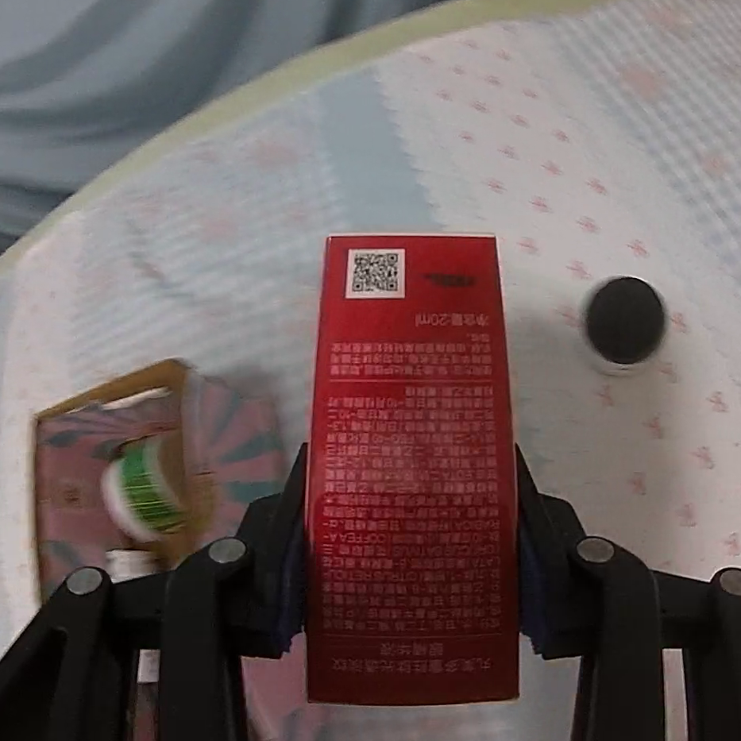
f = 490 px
Operator: Can you see whether the black round cap or the red box is farther from the camera? Answer in a sentence.
Robot: Between the black round cap and the red box, the one lying at greater depth is the black round cap.
Operator: What's the actual width across the red box? Answer in a sentence.
Robot: A grasp on the red box requires a jaw opening of about 3.7 centimetres.
